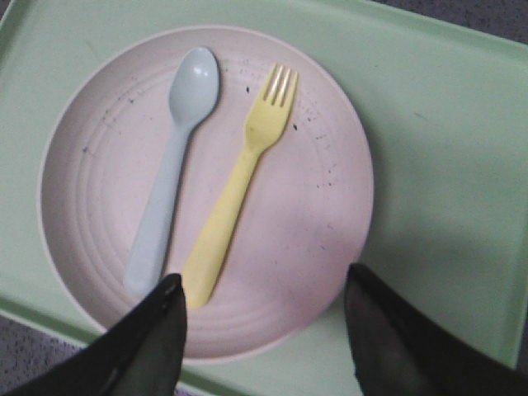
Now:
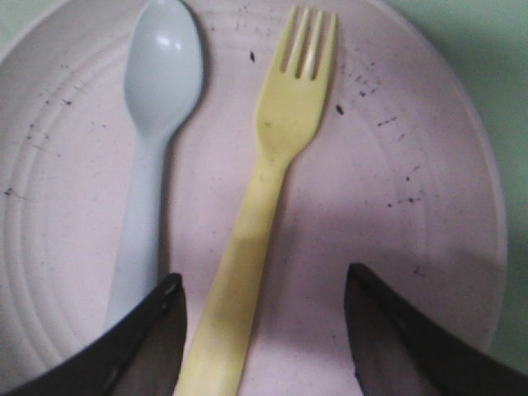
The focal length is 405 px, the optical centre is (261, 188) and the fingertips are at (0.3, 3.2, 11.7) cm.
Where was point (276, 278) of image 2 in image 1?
[245, 222]
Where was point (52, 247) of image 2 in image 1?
[106, 189]
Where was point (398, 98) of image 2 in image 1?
[327, 124]
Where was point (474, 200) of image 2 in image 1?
[362, 185]
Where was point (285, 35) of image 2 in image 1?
[268, 79]
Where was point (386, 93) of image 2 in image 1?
[322, 120]
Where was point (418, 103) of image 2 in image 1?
[338, 127]
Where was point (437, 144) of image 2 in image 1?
[346, 152]
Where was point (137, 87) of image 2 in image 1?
[177, 97]
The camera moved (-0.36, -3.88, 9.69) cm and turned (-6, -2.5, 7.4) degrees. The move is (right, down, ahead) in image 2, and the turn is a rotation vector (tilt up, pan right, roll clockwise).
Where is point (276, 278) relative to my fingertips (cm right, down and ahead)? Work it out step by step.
Match in image 1: (245, 222)
Lens distortion: small
Corrected for the turn = (245, 222) rotated by (6, 2.5, -7.4) degrees = (264, 180)
Parallax in y = 180 - 278 = -98 px
Pixels from centre = 180 - 188 = -8 px
Depth = (focal length × move down - pixels from centre × move ahead) / parallax = (405 × (-3.88) - (-8) × 9.69) / (-98) = (-1571.4 - (-77.52)) / (-98) = -1493.88 / (-98) = 15.2 cm
Right of the camera = (x - centre x) × depth / focal length = (276 - 261) × 15.2 / 405 = 0.6 cm
Down from the camera = (y - centre y) × depth / focal length = (278 - 188) × 15.2 / 405 = 3.4 cm
Offset = (right, down, depth) - fingertips = (0.6, 3.4, 15.2) - (0.3, 3.2, 11.7) = (0.3, 0.2, 3.5) cm
If I closed now, would that point be between the fingertips? no
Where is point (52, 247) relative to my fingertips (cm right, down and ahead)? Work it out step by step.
Match in image 1: (106, 189)
Lens distortion: small
Corrected for the turn = (106, 189) rotated by (6, 2.5, -7.4) degrees = (124, 166)
Parallax in y = 166 - 247 = -81 px
Pixels from centre = 166 - 188 = -22 px
Depth = (focal length × move down - pixels from centre × move ahead) / parallax = (405 × (-3.88) - (-22) × 9.69) / (-81) = (-1571.4 - (-213.18)) / (-81) = -1358.22 / (-81) = 16.8 cm
Right of the camera = (x - centre x) × depth / focal length = (52 - 261) × 16.8 / 405 = -8.7 cm
Down from the camera = (y - centre y) × depth / focal length = (247 - 188) × 16.8 / 405 = 2.4 cm
Offset = (right, down, depth) - fingertips = (-8.7, 2.4, 16.8) - (0.3, 3.2, 11.7) = (-9.0, -0.8, 5.1) cm
If I closed now, would that point be between the fingertips? no
